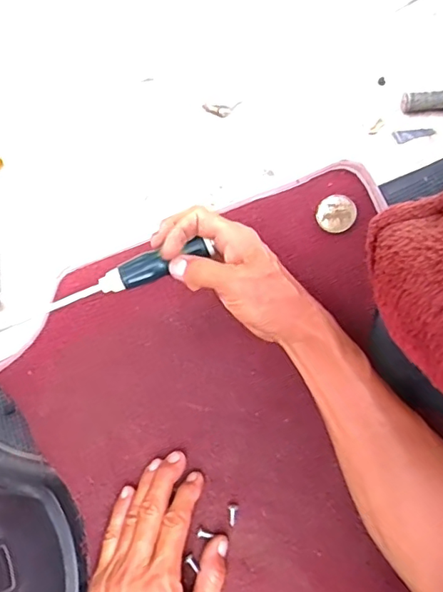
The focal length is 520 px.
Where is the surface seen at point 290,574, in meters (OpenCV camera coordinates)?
(0.059, 0.236, 0.455)

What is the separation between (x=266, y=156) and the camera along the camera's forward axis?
0.918 m

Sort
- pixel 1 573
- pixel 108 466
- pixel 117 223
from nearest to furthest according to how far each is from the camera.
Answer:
1. pixel 1 573
2. pixel 108 466
3. pixel 117 223

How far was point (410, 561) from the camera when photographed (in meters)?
0.397

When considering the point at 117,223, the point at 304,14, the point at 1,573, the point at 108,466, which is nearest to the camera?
the point at 1,573

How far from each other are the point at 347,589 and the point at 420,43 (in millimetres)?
881

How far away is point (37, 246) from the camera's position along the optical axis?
865 millimetres

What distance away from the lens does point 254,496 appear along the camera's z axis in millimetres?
472

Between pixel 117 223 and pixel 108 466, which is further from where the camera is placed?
pixel 117 223

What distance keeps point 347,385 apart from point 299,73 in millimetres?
741

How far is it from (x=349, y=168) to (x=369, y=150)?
458mm

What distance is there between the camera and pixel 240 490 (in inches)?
18.68

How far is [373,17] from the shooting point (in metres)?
1.032

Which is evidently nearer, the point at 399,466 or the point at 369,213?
the point at 399,466

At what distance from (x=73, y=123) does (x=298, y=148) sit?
41.2cm

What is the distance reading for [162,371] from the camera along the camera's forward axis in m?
0.514

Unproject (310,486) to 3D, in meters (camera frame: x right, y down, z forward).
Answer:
(0.080, 0.169, 0.472)

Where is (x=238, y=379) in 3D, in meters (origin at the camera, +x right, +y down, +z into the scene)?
(0.016, 0.079, 0.503)

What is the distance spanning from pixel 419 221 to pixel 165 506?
0.331 metres

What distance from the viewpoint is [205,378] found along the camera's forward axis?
508mm

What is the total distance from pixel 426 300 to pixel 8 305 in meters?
0.771

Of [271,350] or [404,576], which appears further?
[271,350]

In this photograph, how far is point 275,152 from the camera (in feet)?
3.008
